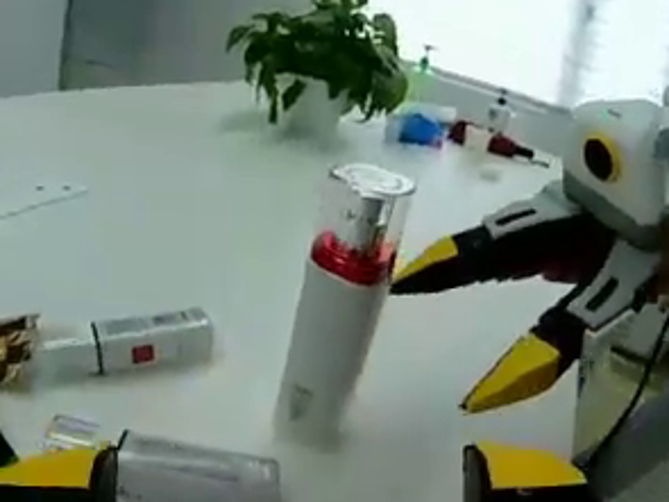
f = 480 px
Range to the pump bottle @ (339, 300)?
(A) 16 centimeters
(B) 24 centimeters
B
To pick up the pump bottle @ (339, 300), how wide is it across?
(A) 4 centimeters
(B) 2 centimeters
(C) 3 centimeters
(D) 6 centimeters
A
